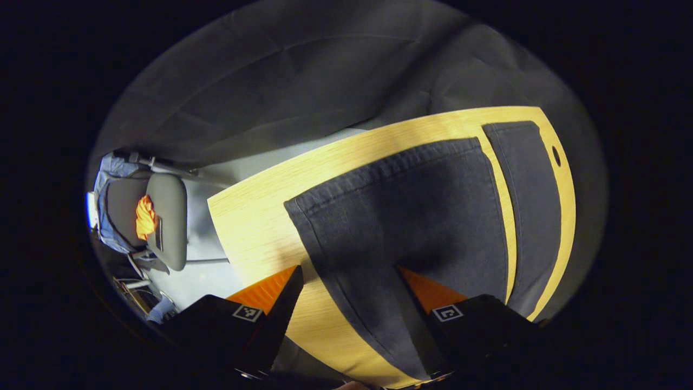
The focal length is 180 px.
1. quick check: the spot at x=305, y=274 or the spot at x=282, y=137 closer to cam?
spot at x=305, y=274
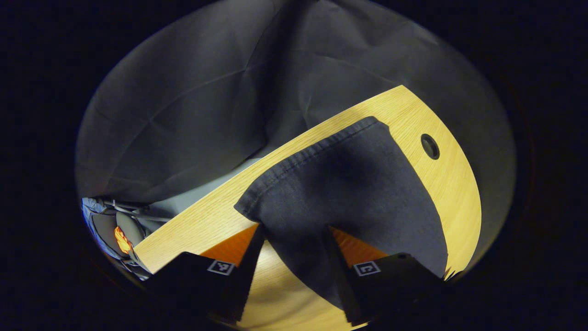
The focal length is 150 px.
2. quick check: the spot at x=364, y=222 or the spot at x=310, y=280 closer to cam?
spot at x=310, y=280
